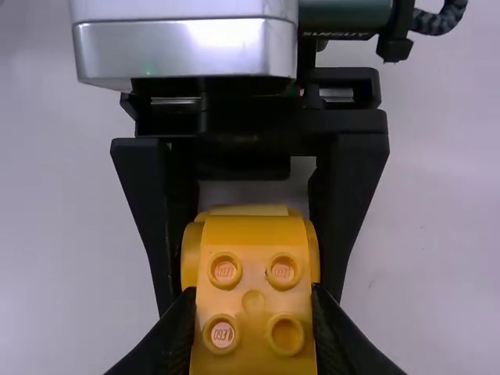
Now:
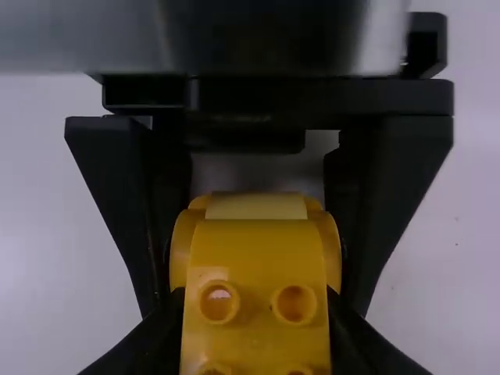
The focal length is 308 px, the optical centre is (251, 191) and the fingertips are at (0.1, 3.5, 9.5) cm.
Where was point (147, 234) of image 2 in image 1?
[165, 226]
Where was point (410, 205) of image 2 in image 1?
[363, 202]
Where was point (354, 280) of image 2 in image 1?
[328, 266]
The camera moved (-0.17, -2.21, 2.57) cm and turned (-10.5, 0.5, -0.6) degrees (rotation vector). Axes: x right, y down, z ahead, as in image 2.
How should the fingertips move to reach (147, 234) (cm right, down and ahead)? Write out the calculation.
In image 1: (165, 226)
Lens distortion: small
Without the rotation = (165, 226) rotated by (10.5, -0.5, 0.6) degrees = (162, 168)
Shift in y = 168 - 234 = -66 px
Pixels from centre = 168 - 191 = -23 px
Depth = (focal length * move down - pixels from centre * move ahead) / shift = (308 * (-2.21) - (-23) * 2.57) / (-66) = (-680.68 - (-59.11)) / (-66) = -621.57 / (-66) = 9.4 cm
Right of the camera = (x - centre x) * depth / focal length = (147 - 251) * 9.4 / 308 = -3.2 cm
Down from the camera = (y - centre y) * depth / focal length = (234 - 191) * 9.4 / 308 = 1.3 cm
From the fingertips = (right, down, depth) - fingertips = (-3.2, 1.3, 9.4) - (0.1, 3.5, 9.5) = (-3.3, -2.2, -0.1) cm
Is that point where the fingertips would close? no
